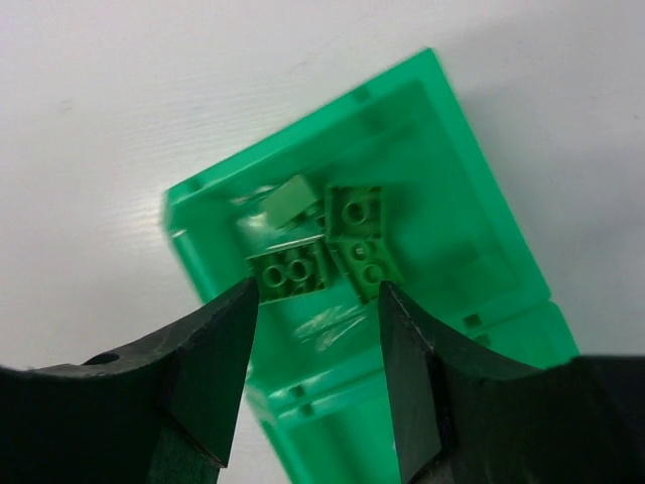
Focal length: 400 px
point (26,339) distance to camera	30 cm
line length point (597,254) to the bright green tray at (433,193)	10 cm
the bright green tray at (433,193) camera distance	24 cm
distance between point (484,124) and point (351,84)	8 cm
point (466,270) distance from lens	23 cm
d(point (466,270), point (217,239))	15 cm
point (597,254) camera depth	23 cm
